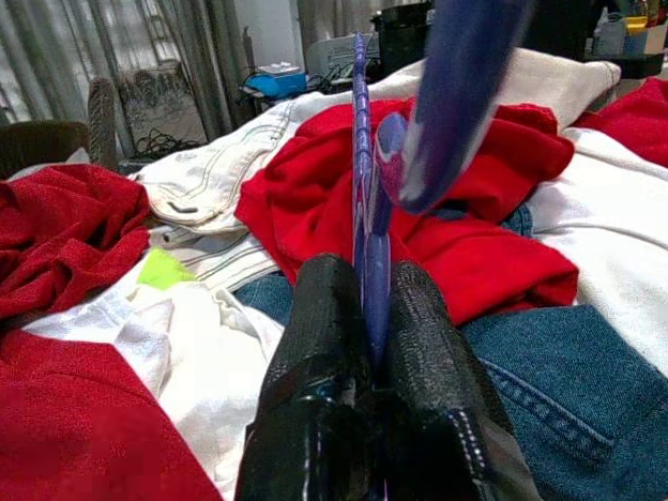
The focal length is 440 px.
**distance from camera to the spot at pixel x=301, y=210?**
About 29.5 centimeters

**Camera-to-spot at pixel x=298, y=193 range?**
About 29.3 centimeters

**From this vantage point, how far off is the spot at pixel x=483, y=80?**
About 4.3 centimeters

**If you measured straight from the spot at pixel x=93, y=322 to the spot at pixel x=36, y=277 with a ruler, what would you get?**
About 6.1 centimeters

